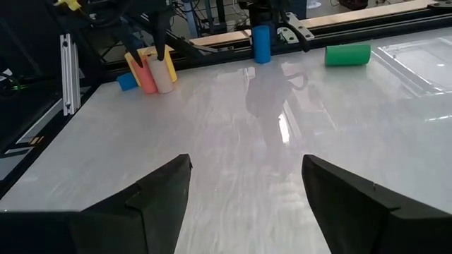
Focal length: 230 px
Measure the width of the blue cylinder near (x=261, y=30) from the image. about 30 millimetres
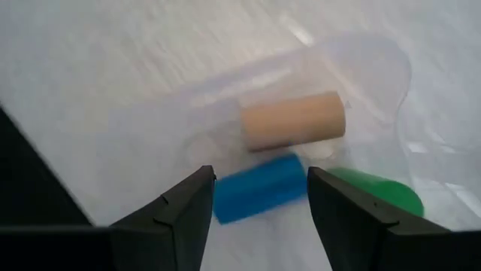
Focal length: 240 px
Measure the width of the tan cylinder near (x=304, y=120) from the image. about 27 millimetres
